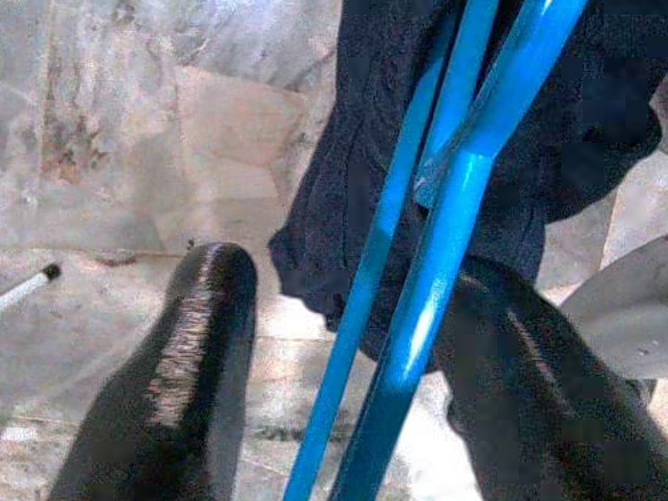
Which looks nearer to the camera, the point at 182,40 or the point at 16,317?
the point at 16,317

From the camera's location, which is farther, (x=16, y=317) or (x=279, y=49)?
(x=279, y=49)

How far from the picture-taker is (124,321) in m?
0.850

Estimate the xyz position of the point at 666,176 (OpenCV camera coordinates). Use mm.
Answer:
(557, -125, 937)

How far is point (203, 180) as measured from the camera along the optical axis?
97.4cm

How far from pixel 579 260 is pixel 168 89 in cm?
83.1

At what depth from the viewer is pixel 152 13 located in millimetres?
1234

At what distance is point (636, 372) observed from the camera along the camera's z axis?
1.271 ft

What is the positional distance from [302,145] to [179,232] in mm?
271

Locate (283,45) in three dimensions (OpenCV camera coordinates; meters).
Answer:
(-0.107, -0.430, 1.140)

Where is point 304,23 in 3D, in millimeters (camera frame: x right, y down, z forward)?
(-63, -489, 1169)

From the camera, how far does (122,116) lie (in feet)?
3.511

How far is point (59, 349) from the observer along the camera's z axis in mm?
836

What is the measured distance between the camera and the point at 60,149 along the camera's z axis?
1.038 metres

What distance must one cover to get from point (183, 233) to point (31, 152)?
1.290 feet

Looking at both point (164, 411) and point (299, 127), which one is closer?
point (164, 411)

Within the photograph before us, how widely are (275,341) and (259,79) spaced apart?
1.839 ft

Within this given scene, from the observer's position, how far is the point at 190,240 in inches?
35.84

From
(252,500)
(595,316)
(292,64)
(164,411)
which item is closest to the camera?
(164,411)

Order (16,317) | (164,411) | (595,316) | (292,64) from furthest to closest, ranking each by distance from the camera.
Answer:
(292,64) > (16,317) > (595,316) > (164,411)

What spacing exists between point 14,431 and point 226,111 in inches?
25.89

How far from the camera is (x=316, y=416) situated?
176mm

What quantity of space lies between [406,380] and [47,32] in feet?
4.692
